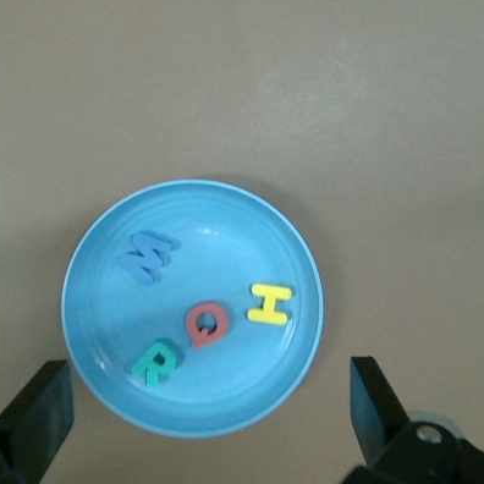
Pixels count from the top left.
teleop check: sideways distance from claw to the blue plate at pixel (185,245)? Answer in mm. Should be 33 mm to the left.
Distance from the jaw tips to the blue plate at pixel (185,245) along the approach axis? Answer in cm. 21.1 cm ahead.
